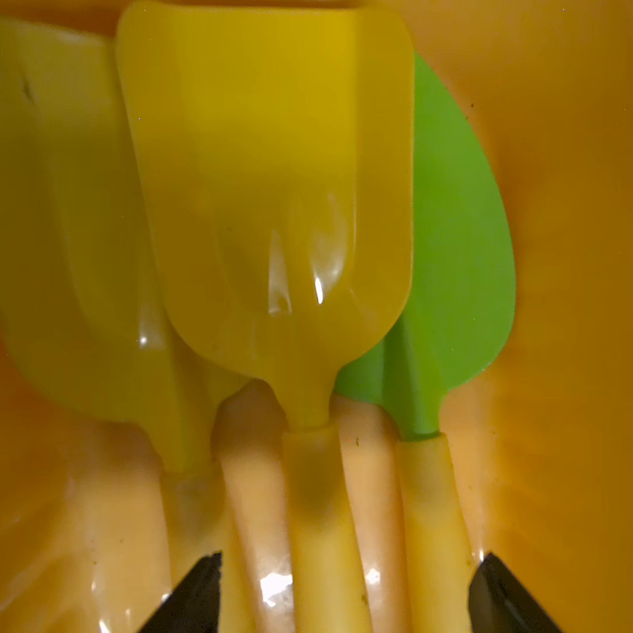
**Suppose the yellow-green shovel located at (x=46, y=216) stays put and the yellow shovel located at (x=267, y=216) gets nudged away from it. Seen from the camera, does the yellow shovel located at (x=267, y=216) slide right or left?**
Right.

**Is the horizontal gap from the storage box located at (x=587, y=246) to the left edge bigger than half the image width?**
Yes.

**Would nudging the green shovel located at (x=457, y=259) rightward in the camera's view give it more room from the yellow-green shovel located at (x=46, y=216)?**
Yes.

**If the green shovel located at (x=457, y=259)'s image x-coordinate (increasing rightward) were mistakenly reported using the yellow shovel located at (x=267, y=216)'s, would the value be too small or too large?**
Too small.

